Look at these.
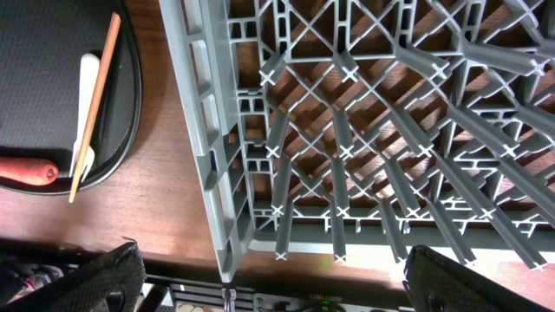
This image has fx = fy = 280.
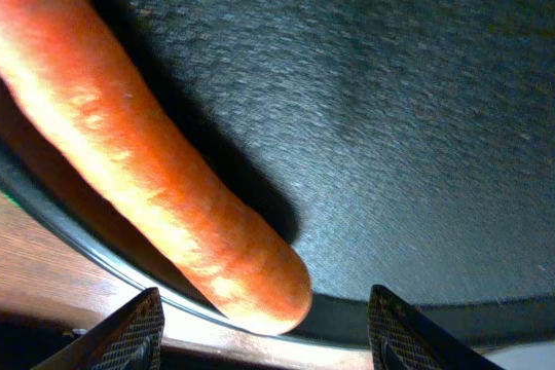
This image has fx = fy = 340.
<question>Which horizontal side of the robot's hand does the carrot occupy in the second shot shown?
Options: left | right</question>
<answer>left</answer>
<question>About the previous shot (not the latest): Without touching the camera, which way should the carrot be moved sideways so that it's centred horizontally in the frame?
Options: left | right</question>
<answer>right</answer>
